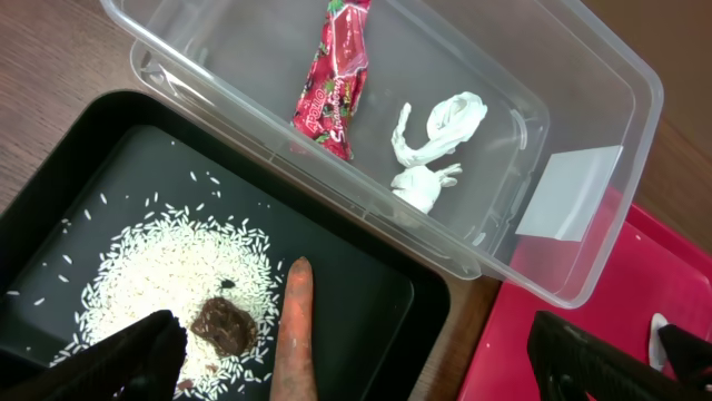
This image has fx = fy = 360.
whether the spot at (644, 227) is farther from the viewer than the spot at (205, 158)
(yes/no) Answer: yes
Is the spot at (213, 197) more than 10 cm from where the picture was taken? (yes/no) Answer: yes
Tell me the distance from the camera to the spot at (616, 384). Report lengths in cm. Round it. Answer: 6
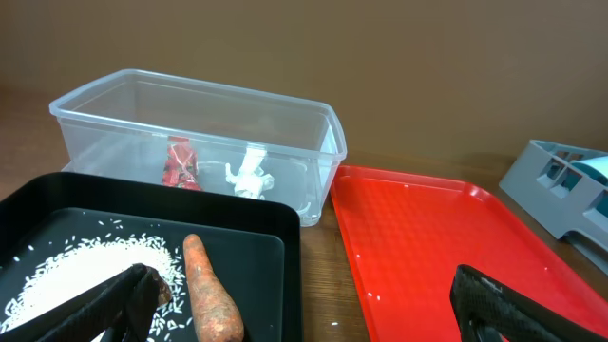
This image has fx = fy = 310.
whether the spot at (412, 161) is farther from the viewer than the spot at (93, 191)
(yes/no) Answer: yes
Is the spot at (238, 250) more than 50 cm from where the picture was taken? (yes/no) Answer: no
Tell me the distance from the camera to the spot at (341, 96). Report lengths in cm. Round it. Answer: 58
